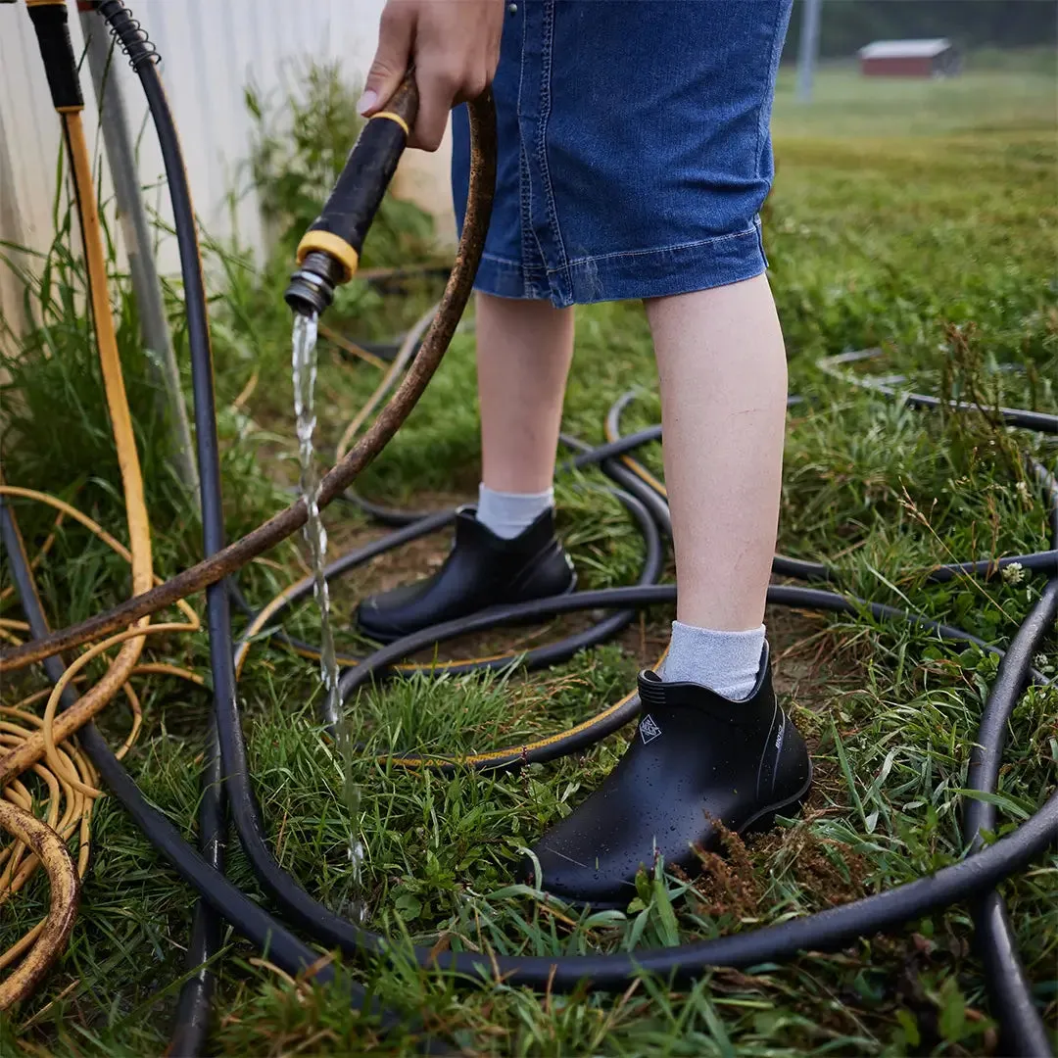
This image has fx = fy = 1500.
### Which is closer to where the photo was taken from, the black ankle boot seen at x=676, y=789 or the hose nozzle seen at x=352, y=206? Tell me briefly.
Pretty sure it's the hose nozzle.

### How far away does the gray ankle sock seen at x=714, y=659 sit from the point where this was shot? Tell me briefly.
Close to 115.5 centimeters.

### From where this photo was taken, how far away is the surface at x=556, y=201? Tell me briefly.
118.5 centimeters or so.

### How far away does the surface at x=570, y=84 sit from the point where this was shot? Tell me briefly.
115.1 centimeters, roughly.

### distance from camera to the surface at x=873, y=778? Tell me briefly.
Roughly 120.8 centimeters.

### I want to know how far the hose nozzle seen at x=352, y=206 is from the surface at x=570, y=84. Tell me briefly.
Around 26.3 centimeters.

